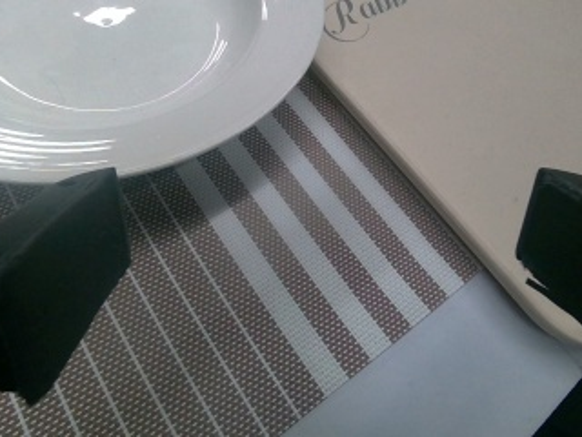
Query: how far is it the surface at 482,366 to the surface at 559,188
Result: 11.0 cm
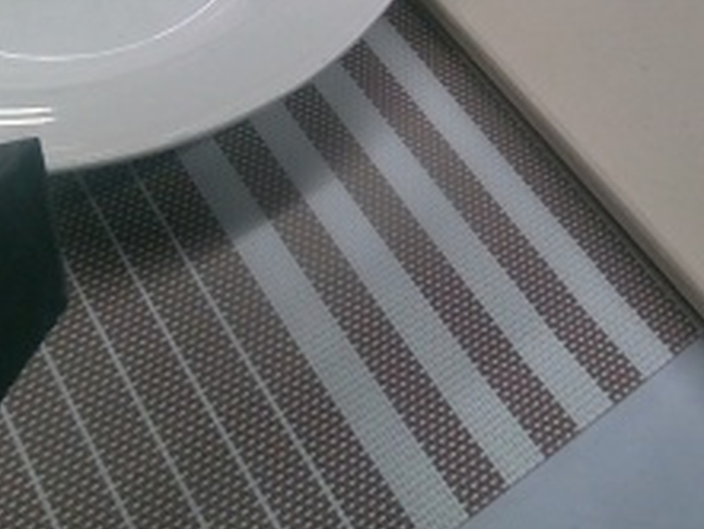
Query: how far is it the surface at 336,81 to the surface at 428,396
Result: 9.5 cm
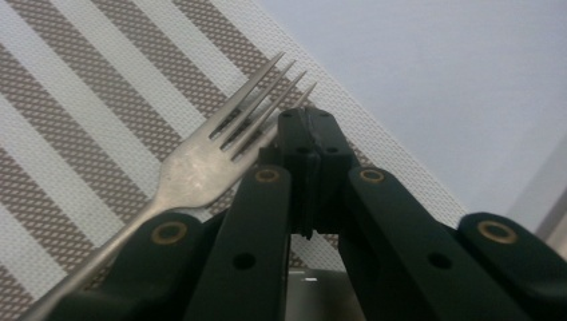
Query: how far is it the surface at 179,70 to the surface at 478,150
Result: 12.5 cm
